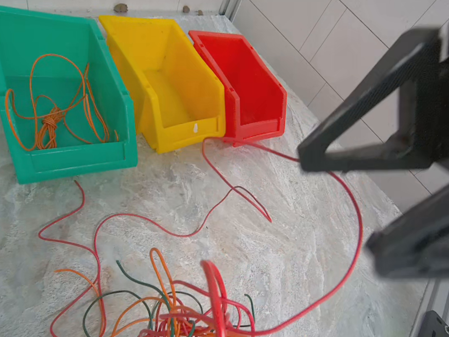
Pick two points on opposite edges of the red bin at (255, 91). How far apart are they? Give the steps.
Physical span ~ 18.1 cm
Edges: (227, 33), (264, 138)
Span in the image = sqrt((264 - 227)**2 + (138 - 33)**2) = 111 px
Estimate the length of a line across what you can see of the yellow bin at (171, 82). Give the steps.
Physical span ~ 18.2 cm
Edges: (148, 19), (192, 143)
Span in the image = sqrt((192 - 148)**2 + (143 - 19)**2) = 132 px
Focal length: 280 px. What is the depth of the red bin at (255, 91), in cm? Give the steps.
Depth = focal length * physical span / span in the image = 280 * 18.1 / 111 = 45.7 cm
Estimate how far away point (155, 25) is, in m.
0.41
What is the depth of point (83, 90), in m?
0.37
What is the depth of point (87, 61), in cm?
37.7
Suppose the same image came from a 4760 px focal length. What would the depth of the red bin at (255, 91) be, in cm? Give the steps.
Depth = focal length * physical span / span in the image = 4760 * 18.1 / 111 = 776.2 cm
